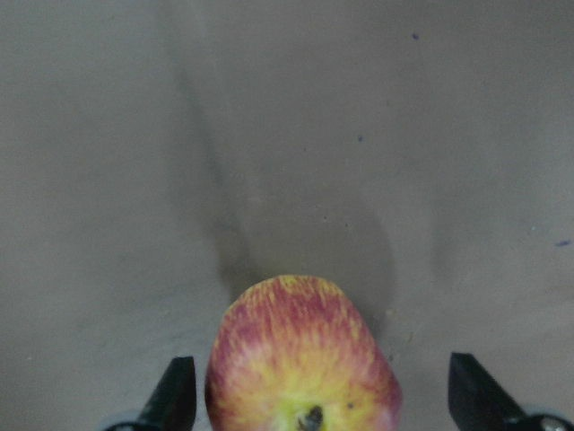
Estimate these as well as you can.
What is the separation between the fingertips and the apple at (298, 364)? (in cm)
About 4.7 centimetres from the apple at (298, 364).

